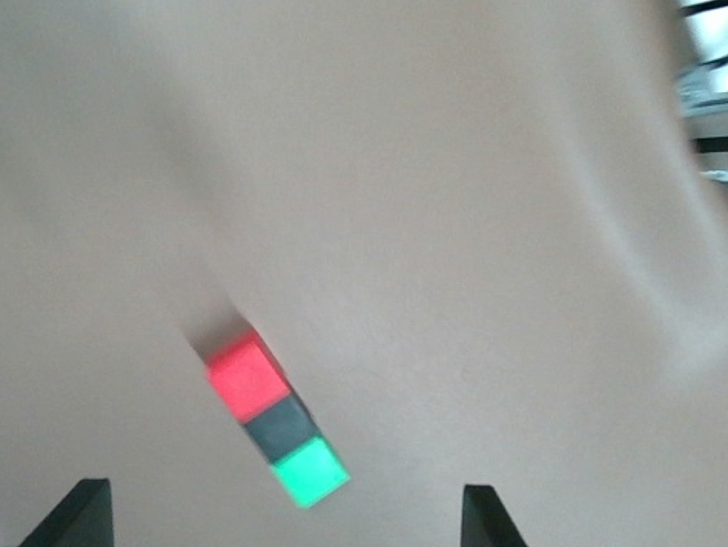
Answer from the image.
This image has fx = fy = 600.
the depth at the spot at (696, 125)?
[A] 10.8 inches
[B] 16.1 inches
B

the depth at the red cube at (241, 375)?
[A] 21.2 inches
[B] 13.9 inches
B

the depth at the black cube at (278, 424)?
[A] 23.9 inches
[B] 14.3 inches
[C] 39.9 inches
[D] 8.6 inches
B

the depth at the green cube at (314, 475)?
[A] 14.7 inches
[B] 26.8 inches
A

the depth at the spot at (599, 292)?
[A] 16.0 inches
[B] 7.4 inches
[C] 34.8 inches
[D] 75.6 inches
A

